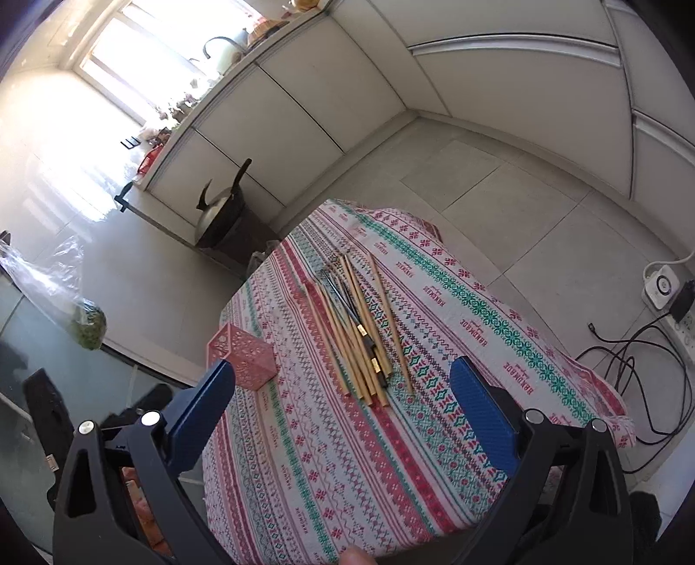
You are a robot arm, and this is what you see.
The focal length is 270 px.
Operator: i need the depth for the basket near [243, 357]
Round it. Write numbers in words.
Robot: Thirty-eight centimetres.
Operator: What's the z-distance of pixel [287, 173] from the camera? Round it. Write numbers in words.
Robot: One hundred eighteen centimetres.
Operator: Tell me the depth offset from pixel [400, 406] to pixel [417, 167]. Round it. Write numbers in words.
Robot: Sixty-six centimetres.
Operator: Between the tablecloth near [348, 478] and the chopsticks near [359, 333], which is further from where the shot was taken?
Robot: The chopsticks.
Operator: How far back from the lens is pixel [549, 199]? Round it. Write numbers in words.
Robot: Fifty centimetres.
